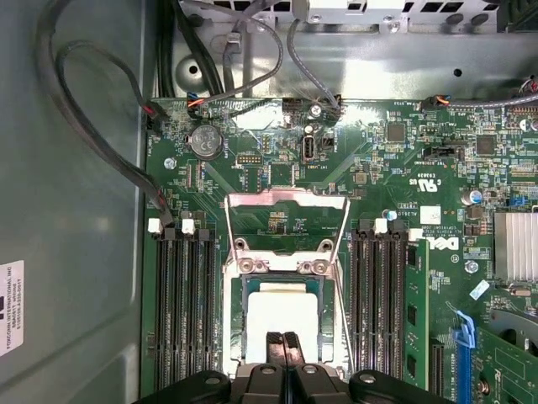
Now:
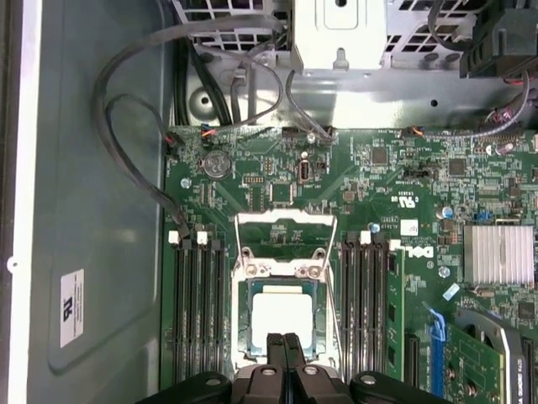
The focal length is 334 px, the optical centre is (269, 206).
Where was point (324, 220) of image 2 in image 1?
[333, 202]
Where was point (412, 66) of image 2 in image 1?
[432, 31]
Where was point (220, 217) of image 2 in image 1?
[210, 203]
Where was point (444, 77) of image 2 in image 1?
[469, 41]
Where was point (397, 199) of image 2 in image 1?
[416, 181]
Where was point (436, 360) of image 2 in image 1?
[464, 370]
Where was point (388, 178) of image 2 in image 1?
[406, 158]
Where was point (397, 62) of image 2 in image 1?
[414, 26]
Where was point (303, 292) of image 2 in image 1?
[306, 291]
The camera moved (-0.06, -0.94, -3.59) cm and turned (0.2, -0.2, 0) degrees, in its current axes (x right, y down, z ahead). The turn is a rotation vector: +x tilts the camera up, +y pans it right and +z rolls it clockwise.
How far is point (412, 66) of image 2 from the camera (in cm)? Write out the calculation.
Match in image 1: (432, 31)
Lens distortion: small
With the camera's turn undone = (432, 31) rotated by (-0.2, 0.2, 0) degrees = (433, 32)
Parallax in y = 32 - 66 = -34 px
Pixels from centre = 32 - 206 = -174 px
Depth = (focal length * move down - pixels from centre * move ahead) / parallax = (334 * (-0.94) - (-174) * (-3.59)) / (-34) = (-313.96 - 624.66) / (-34) = -938.62 / (-34) = 27.6 cm
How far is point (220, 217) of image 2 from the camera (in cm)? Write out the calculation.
Match in image 1: (210, 203)
Lens distortion: small
With the camera's turn undone = (210, 203) rotated by (-0.2, 0.2, 0) degrees = (211, 204)
Parallax in y = 204 - 217 = -13 px
Pixels from centre = 204 - 206 = -2 px
Depth = (focal length * move down - pixels from centre * move ahead) / parallax = (334 * (-0.94) - (-2) * (-3.59)) / (-13) = (-313.96 - 7.18) / (-13) = -321.14 / (-13) = 24.7 cm
